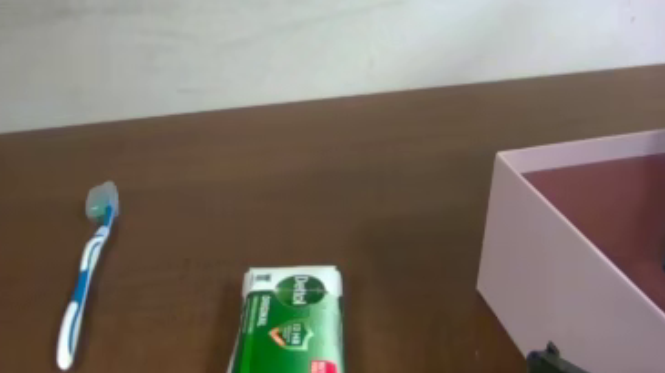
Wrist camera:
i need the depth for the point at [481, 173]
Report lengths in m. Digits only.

0.491

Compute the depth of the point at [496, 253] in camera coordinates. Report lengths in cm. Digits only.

34.0

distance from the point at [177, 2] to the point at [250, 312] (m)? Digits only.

0.363

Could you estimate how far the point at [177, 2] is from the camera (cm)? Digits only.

55.8

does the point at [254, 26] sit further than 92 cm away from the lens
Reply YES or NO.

NO.

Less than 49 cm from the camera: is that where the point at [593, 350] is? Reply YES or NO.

YES.

